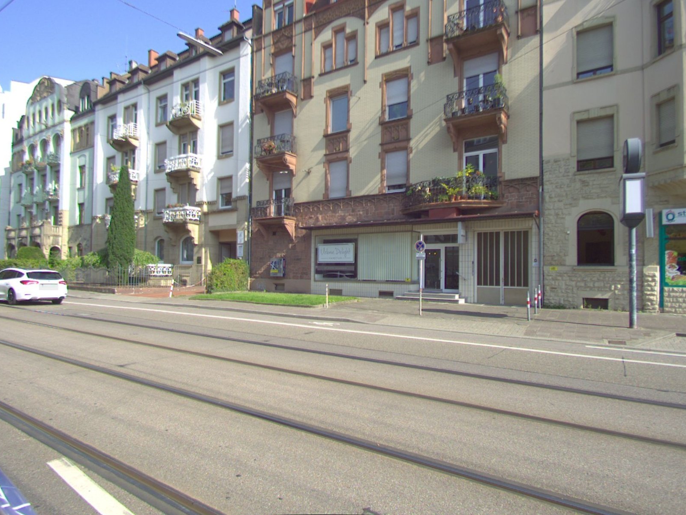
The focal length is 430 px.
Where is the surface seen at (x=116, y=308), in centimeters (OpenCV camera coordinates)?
(-889, 195, 1647)

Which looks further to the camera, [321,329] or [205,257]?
[205,257]

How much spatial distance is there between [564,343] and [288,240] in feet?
53.9

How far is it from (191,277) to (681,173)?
85.2 feet

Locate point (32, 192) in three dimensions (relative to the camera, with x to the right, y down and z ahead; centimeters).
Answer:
(-3381, -690, 4523)

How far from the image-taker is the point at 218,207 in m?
28.4

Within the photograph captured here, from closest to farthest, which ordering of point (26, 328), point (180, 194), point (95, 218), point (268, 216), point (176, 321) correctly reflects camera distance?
point (26, 328)
point (176, 321)
point (268, 216)
point (180, 194)
point (95, 218)

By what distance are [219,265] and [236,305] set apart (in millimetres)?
6557

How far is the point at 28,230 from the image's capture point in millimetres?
40285

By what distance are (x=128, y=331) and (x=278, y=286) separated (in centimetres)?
1542

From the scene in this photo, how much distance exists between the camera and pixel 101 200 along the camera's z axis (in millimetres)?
36778

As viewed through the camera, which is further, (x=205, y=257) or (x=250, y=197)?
(x=205, y=257)

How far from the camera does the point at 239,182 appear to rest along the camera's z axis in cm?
2660

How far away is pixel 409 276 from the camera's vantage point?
20.4m

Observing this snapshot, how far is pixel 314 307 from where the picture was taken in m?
16.5

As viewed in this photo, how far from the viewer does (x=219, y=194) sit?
93.2ft

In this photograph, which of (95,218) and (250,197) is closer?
(250,197)

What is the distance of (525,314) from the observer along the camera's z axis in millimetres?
15048

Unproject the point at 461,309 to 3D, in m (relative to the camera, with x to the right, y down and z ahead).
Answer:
(4.61, 1.96, 16.94)

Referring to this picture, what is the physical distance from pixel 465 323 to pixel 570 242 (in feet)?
21.2

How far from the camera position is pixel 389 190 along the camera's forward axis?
2166 cm

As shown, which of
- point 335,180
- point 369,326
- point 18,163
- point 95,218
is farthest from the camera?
point 18,163

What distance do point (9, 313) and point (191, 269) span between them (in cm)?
1520
